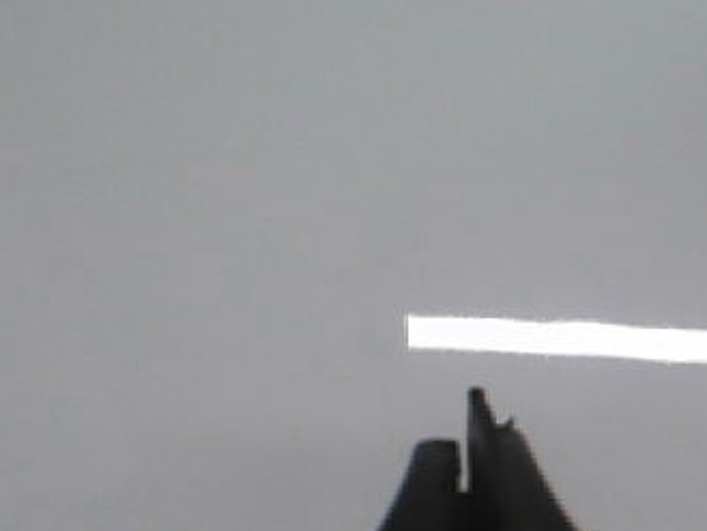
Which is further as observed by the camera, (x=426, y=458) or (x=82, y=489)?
(x=82, y=489)

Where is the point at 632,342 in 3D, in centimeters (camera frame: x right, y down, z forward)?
(10.4, 2.9, 38.8)

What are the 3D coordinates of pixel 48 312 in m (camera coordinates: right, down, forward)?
(-0.116, 0.018, 0.423)

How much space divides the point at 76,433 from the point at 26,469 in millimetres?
23

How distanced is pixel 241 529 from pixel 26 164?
166 mm

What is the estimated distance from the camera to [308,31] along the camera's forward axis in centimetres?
42.1

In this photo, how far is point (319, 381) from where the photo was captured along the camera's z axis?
0.402m

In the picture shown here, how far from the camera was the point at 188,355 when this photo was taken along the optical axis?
411mm

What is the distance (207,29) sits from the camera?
427 millimetres

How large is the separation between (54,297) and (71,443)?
0.056 metres

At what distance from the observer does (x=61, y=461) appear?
0.414 m

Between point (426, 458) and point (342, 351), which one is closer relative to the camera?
point (426, 458)

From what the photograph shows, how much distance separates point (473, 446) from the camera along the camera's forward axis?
10.8cm

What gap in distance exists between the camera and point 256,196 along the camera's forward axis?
0.415 metres

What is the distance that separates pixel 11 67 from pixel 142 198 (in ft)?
0.253

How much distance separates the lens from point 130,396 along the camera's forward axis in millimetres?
413

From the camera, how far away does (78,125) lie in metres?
0.430

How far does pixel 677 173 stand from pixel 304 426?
171 millimetres

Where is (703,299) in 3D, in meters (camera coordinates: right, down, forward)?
(0.131, 0.013, 0.387)

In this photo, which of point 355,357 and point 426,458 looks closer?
point 426,458

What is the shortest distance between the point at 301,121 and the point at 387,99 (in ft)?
0.114

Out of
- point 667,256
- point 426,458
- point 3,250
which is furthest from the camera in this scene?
point 3,250

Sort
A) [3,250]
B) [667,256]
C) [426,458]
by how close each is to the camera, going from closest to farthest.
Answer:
[426,458], [667,256], [3,250]
